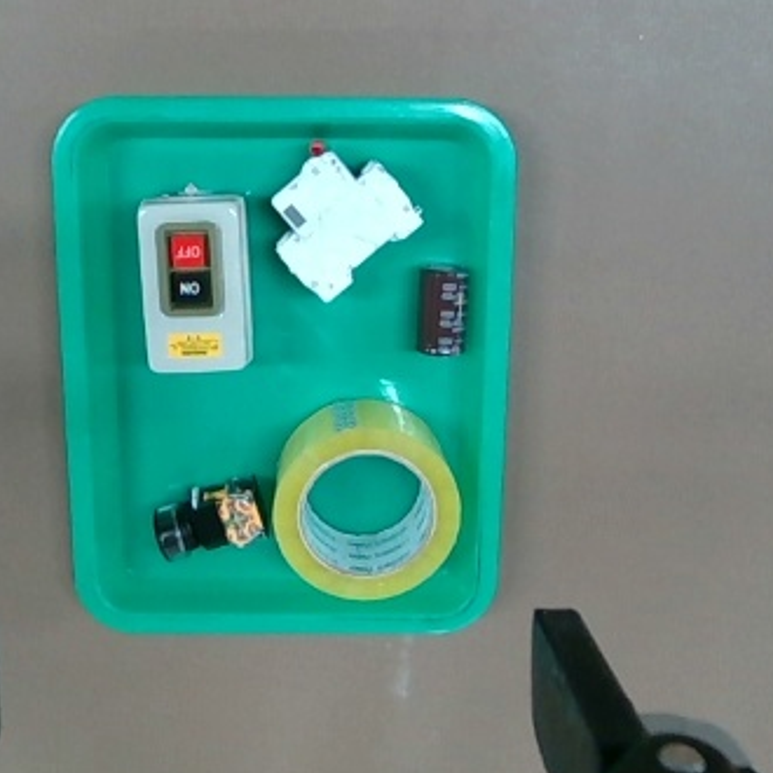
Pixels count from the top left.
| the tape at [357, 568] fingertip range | 39.9 centimeters |
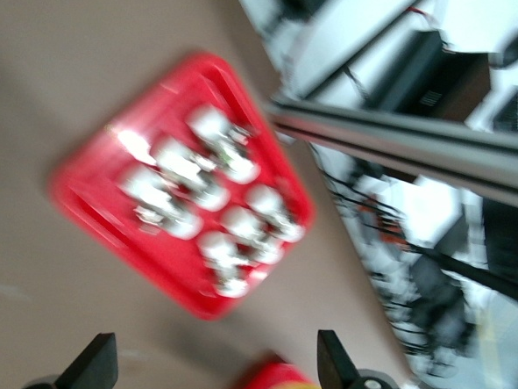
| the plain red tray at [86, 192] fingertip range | 30.2 centimeters |
